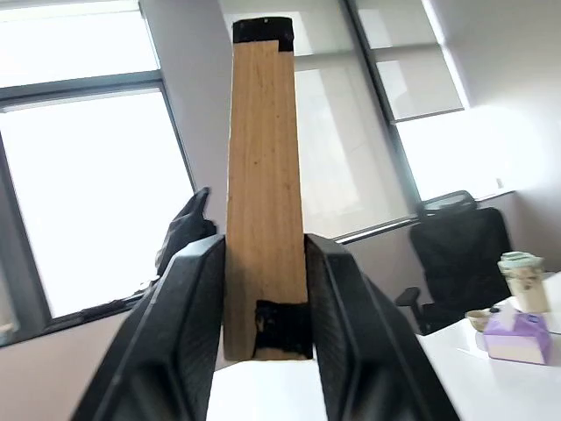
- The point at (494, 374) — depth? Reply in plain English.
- Depth: 53.0 centimeters.
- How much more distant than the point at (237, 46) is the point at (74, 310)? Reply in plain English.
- The gap is 128.6 centimeters.
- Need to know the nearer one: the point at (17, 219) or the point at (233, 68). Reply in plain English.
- The point at (233, 68), it seems.
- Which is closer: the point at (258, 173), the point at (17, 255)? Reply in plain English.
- The point at (258, 173) is the nearer one.
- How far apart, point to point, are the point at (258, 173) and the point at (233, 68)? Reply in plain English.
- ~4.9 centimeters
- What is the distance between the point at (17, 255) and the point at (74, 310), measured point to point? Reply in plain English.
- Roughly 38.5 centimeters in a straight line.
